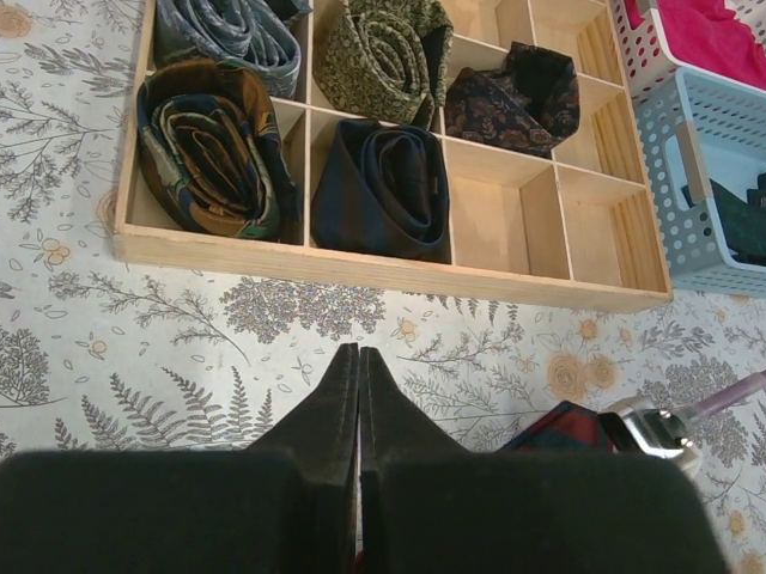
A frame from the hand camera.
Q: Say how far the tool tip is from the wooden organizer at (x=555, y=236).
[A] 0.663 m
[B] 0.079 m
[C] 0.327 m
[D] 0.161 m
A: C
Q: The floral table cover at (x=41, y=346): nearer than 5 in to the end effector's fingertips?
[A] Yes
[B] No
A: B
